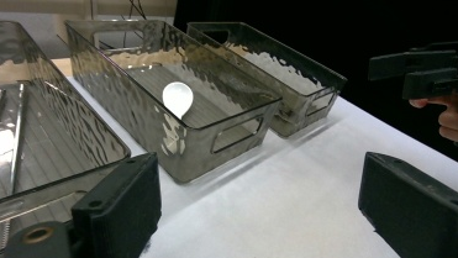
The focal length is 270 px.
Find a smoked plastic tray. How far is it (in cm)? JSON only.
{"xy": [135, 69], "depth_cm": 44.6}
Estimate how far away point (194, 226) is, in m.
0.252
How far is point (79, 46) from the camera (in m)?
0.334
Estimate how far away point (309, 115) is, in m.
0.423
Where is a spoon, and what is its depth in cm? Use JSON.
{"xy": [178, 96], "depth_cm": 38.1}
